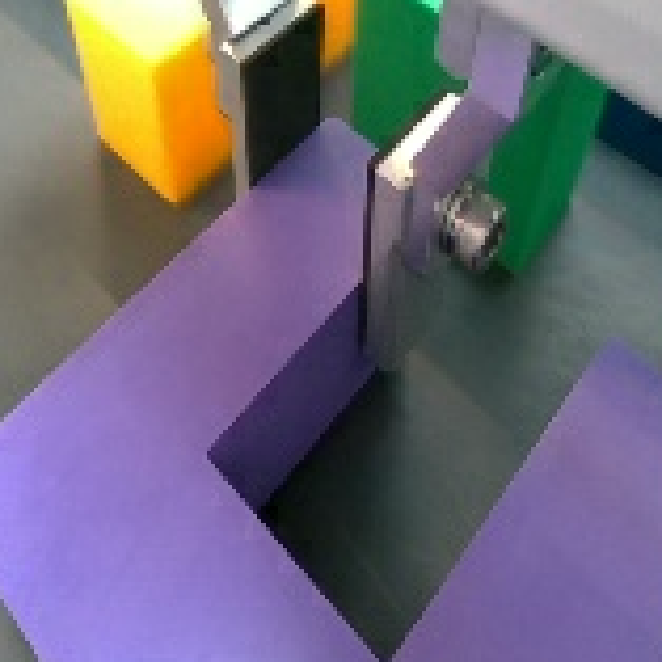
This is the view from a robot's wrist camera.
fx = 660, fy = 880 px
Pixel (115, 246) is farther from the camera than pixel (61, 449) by 6.7 centimetres.
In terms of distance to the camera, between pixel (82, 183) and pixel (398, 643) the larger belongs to pixel (82, 183).
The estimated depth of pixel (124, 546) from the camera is 11.0 centimetres.
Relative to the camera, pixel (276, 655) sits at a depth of 10.1 centimetres.
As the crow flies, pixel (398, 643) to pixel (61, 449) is 7.3 centimetres.
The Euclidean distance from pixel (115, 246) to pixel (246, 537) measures 9.9 centimetres.
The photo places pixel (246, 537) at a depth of 11.1 centimetres.
